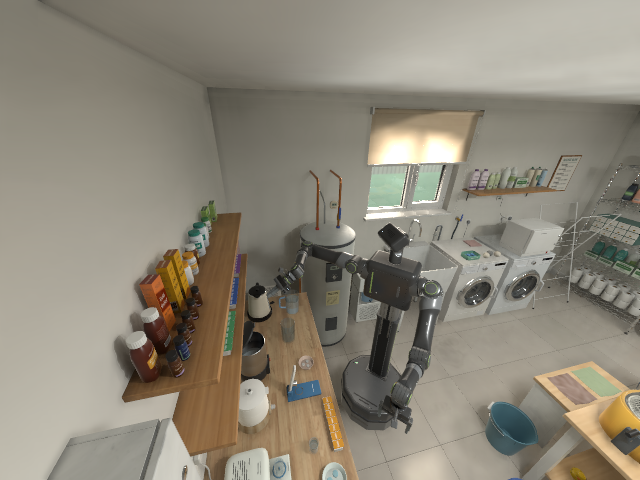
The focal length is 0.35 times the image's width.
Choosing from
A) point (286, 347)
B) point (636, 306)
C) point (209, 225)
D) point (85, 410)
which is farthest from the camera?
point (636, 306)

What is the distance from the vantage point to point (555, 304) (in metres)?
3.273

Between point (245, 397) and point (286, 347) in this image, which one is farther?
point (286, 347)

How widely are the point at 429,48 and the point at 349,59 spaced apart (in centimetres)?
26.3

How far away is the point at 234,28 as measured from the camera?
528 mm

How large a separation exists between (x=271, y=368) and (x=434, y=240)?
2.477 meters

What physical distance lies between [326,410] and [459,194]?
8.762 feet

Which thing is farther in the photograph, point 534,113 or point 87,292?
point 534,113

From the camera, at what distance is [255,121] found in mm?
2003

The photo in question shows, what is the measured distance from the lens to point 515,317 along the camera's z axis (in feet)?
9.998

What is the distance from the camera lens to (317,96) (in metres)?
2.024

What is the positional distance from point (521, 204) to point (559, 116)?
1.017m

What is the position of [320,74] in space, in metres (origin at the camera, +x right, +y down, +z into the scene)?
(0.002, -0.774, 1.126)

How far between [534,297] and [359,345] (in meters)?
2.466

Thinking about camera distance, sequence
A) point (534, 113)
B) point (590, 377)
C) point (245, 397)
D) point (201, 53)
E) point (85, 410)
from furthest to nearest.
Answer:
point (534, 113) → point (590, 377) → point (245, 397) → point (201, 53) → point (85, 410)

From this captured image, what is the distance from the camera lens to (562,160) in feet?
9.609

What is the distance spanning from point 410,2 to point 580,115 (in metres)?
3.766

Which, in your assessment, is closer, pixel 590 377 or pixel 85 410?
pixel 85 410

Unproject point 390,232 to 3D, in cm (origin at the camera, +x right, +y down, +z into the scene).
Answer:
(38.4, -4.1, 131.2)

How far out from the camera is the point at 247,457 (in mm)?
987

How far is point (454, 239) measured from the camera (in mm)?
3067

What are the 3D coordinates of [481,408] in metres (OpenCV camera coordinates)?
(1.401, 1.461, 2.088)

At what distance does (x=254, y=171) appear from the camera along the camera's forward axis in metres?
2.182
